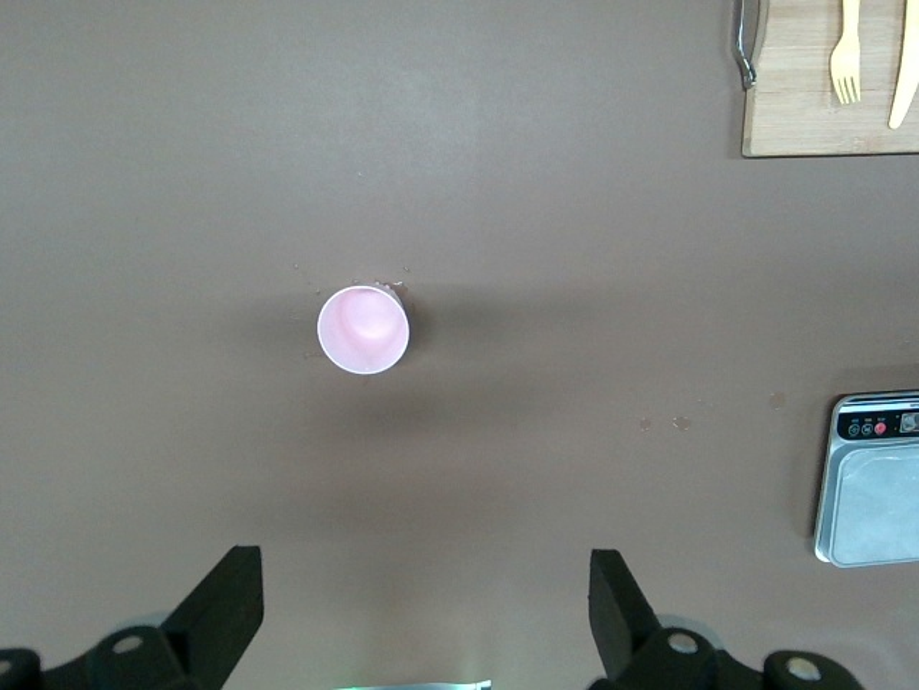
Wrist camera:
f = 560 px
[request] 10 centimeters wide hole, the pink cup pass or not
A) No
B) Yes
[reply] B) Yes
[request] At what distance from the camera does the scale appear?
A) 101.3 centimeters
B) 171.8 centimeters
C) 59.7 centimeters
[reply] C) 59.7 centimeters
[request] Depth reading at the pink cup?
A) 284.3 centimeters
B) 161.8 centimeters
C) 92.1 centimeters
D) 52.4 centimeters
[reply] D) 52.4 centimeters
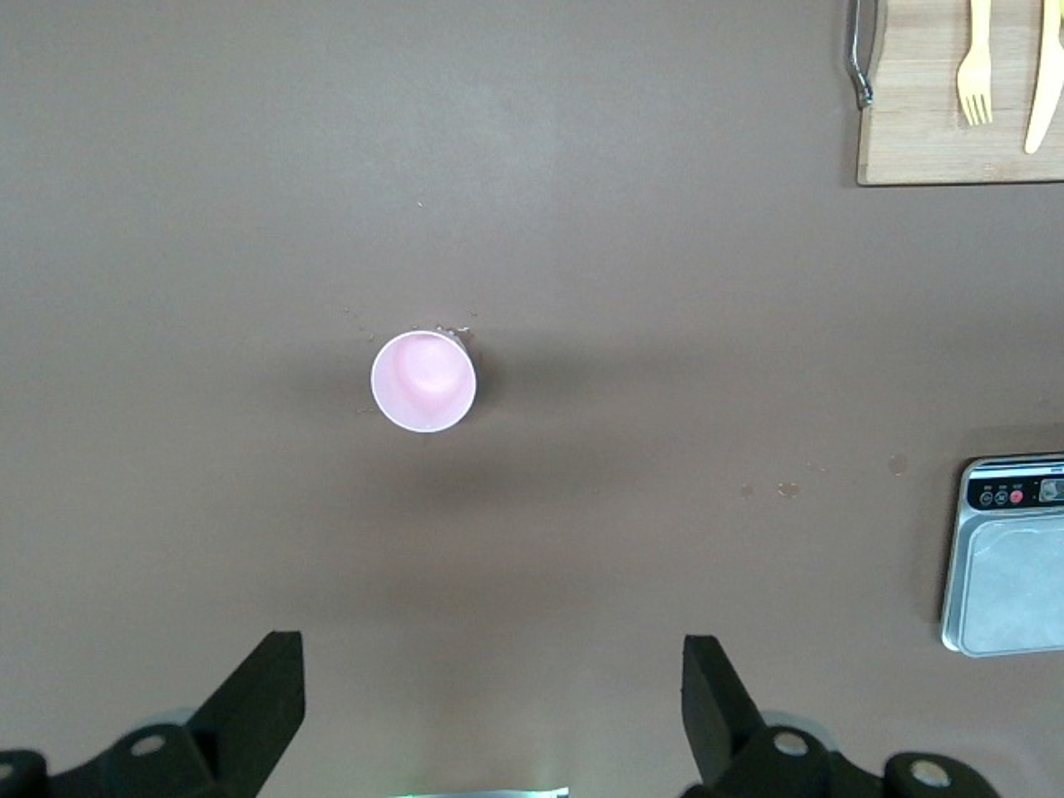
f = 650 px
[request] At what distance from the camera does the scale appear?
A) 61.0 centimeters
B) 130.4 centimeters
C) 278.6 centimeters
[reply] A) 61.0 centimeters
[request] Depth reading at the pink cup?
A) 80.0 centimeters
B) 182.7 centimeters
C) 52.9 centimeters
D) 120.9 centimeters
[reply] C) 52.9 centimeters
